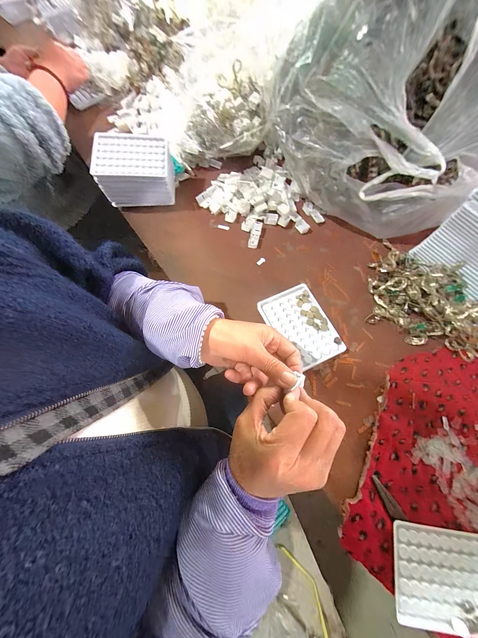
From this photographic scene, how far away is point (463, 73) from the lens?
26.5 cm

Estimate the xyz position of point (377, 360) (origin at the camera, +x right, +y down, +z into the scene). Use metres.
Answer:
(0.222, 0.066, 0.332)

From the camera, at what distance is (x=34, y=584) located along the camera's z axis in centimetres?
12.2

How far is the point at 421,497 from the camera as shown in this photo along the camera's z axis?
10.46 inches

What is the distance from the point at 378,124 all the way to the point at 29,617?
1.879 feet

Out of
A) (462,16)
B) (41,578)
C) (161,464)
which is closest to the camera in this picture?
(41,578)

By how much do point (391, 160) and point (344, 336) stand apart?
0.29 metres

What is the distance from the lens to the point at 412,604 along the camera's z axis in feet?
0.75

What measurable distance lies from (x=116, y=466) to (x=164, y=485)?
2.04 inches

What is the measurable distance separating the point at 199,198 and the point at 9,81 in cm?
45.6

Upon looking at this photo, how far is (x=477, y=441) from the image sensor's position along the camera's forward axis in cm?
28.5

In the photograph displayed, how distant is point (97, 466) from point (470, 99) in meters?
0.62

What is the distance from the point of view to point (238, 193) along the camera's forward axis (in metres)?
0.44

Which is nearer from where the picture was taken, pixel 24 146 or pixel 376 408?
pixel 376 408

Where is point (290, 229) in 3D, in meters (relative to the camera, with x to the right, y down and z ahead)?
(0.106, -0.185, 0.427)

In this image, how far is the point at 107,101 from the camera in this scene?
0.60 m

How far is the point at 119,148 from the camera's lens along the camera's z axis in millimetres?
388

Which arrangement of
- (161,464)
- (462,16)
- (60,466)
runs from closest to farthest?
(60,466) < (161,464) < (462,16)

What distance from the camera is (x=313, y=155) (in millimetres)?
340

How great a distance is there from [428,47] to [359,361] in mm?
424

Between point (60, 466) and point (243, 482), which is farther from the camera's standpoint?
point (243, 482)

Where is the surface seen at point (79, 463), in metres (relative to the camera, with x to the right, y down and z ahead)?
(-0.133, 0.120, 0.172)
